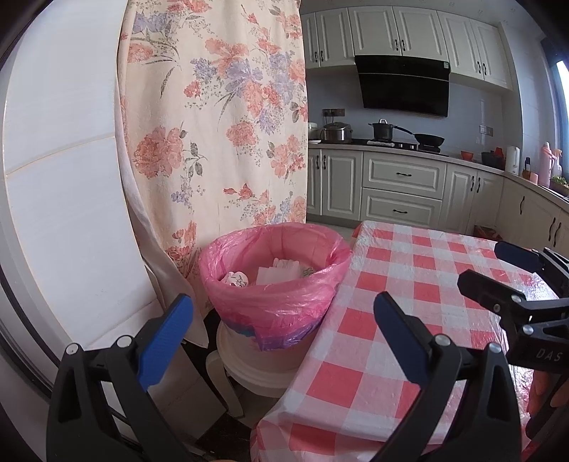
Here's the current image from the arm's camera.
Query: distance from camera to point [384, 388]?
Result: About 200 millimetres
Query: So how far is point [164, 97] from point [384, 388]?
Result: About 559 millimetres
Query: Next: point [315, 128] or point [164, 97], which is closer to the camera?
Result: Point [164, 97]
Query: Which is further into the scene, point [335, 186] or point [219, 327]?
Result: Point [335, 186]
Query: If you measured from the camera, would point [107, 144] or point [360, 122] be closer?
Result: Point [107, 144]
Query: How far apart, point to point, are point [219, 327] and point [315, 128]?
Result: About 2153 millimetres
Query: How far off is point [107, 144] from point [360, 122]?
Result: About 2348 millimetres
